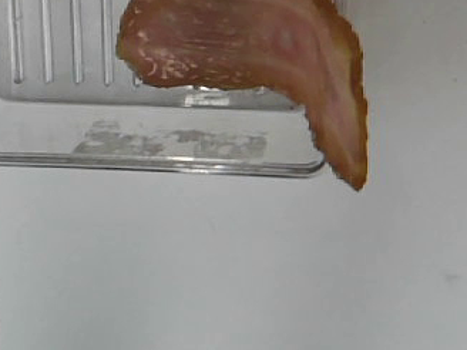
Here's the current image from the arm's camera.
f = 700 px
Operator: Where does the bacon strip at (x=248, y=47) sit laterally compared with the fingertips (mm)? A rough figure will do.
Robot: 6 millimetres to the left
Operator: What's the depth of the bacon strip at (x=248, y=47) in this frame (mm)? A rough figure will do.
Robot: 245 millimetres
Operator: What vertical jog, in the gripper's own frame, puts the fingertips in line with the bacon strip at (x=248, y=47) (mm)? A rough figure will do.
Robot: 5 millimetres up
